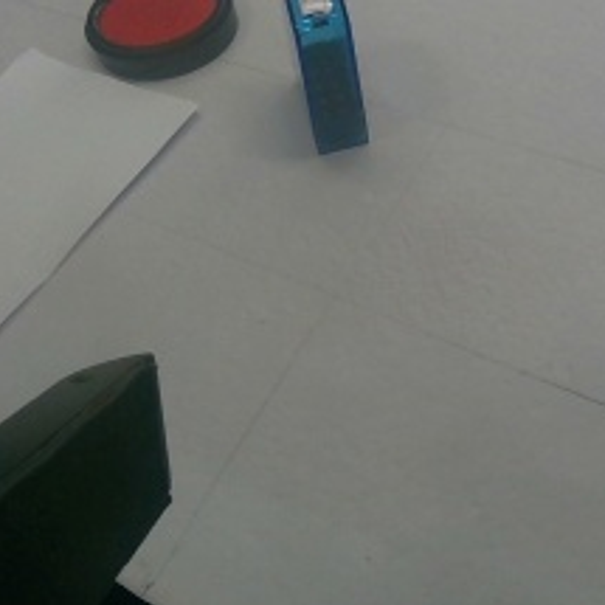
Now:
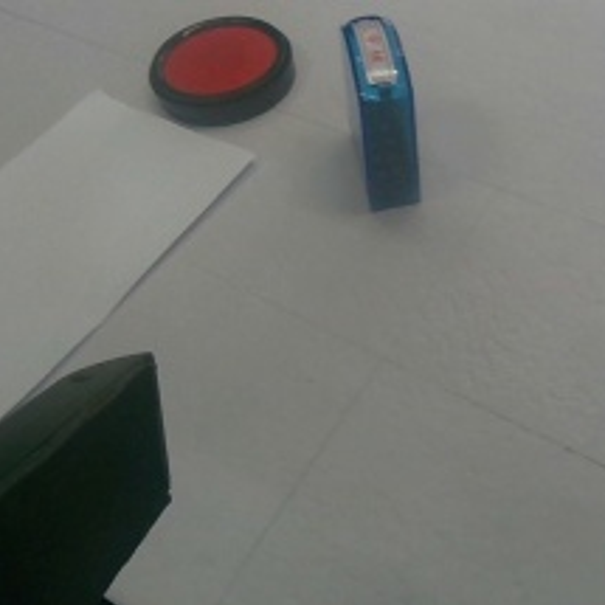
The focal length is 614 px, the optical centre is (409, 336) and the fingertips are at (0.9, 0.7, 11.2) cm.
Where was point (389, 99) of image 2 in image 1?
[330, 39]
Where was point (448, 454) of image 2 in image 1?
[403, 384]
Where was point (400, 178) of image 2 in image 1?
[347, 120]
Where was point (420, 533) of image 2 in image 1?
[378, 462]
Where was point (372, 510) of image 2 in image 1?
[329, 444]
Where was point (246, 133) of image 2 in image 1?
[188, 84]
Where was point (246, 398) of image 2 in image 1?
[198, 343]
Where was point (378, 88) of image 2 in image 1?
[311, 19]
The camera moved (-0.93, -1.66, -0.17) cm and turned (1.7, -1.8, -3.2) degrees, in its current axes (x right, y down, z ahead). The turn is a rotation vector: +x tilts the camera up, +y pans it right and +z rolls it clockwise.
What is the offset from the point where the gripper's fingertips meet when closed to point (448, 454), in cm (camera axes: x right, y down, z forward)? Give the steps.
Same point in image 1: (403, 384)
Lens distortion: small
With the camera's turn undone = (403, 384) rotated by (-1.7, 1.8, 3.2) degrees = (419, 403)
Parallax in y = 403 - 454 = -51 px
Pixels from centre = 403 - 336 = 67 px
Depth = (focal length * move down - pixels from centre * move ahead) / parallax = (614 * (-1.66) - 67 * (-0.17)) / (-51) = (-1019.24 - (-11.39)) / (-51) = -1007.85 / (-51) = 19.8 cm
Right of the camera = (x - centre x) * depth / focal length = (448 - 409) * 19.8 / 614 = 1.3 cm
Down from the camera = (y - centre y) * depth / focal length = (454 - 336) * 19.8 / 614 = 3.8 cm
Offset = (right, down, depth) - fingertips = (1.3, 3.8, 19.8) - (0.9, 0.7, 11.2) = (0.4, 3.1, 8.6) cm
Between the fingers? no
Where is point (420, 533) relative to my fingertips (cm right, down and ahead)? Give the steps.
Same point in image 1: (378, 462)
Lens distortion: small
With the camera's turn undone = (378, 462) rotated by (-1.7, 1.8, 3.2) degrees = (390, 480)
Parallax in y = 480 - 533 = -53 px
Pixels from centre = 480 - 336 = 144 px
Depth = (focal length * move down - pixels from centre * move ahead) / parallax = (614 * (-1.66) - 144 * (-0.17)) / (-53) = (-1019.24 - (-24.48)) / (-53) = -994.76 / (-53) = 18.8 cm
Right of the camera = (x - centre x) * depth / focal length = (420 - 409) * 18.8 / 614 = 0.3 cm
Down from the camera = (y - centre y) * depth / focal length = (533 - 336) * 18.8 / 614 = 6.0 cm
Offset = (right, down, depth) - fingertips = (0.3, 6.0, 18.8) - (0.9, 0.7, 11.2) = (-0.6, 5.3, 7.6) cm
Between the fingers? no
